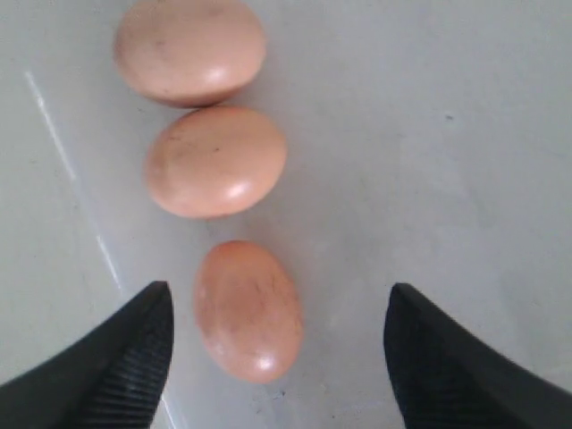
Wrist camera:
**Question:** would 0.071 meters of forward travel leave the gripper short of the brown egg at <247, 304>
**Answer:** No.

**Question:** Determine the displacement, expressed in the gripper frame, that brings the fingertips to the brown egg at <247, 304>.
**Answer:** Left 0.011 meters, then down 0.021 meters, then forward 0.040 meters.

